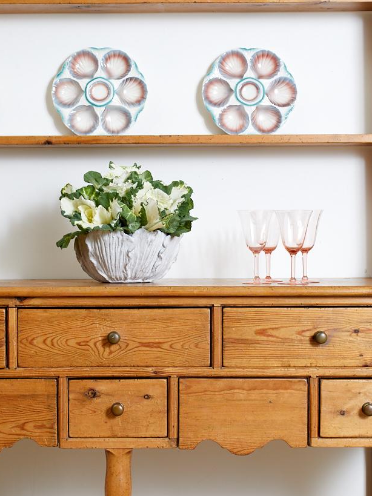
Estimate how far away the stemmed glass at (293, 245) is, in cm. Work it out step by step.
Endpoints: (282, 211), (295, 282)
Physical span ≈ 18.6 cm
Span in the image = √((295 − 282)² + (282 − 211)²) = 72 px
Focal length ≈ 830 px
Distance = focal length × physical span / span in the image = 830 × 18.6 / 72 = 214.4 cm
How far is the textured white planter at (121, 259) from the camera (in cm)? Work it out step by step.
Endpoints: (73, 246), (180, 246)
Physical span ≈ 25.8 cm
Span in the image = 180 − 73 = 107 px
Distance = focal length × physical span / span in the image = 830 × 25.8 / 107 = 200.1 cm
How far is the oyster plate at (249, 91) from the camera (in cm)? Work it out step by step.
Endpoints: (201, 91), (297, 91)
Physical span ≈ 27.4 cm
Span in the image = 297 − 201 = 96 px
Distance = focal length × physical span / span in the image = 830 × 27.4 / 96 = 236.9 cm
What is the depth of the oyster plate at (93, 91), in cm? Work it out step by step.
Endpoints: (50, 92), (147, 92)
Physical span ≈ 27.5 cm
Span in the image = 147 − 50 = 97 px
Distance = focal length × physical span / span in the image = 830 × 27.5 / 97 = 235.3 cm
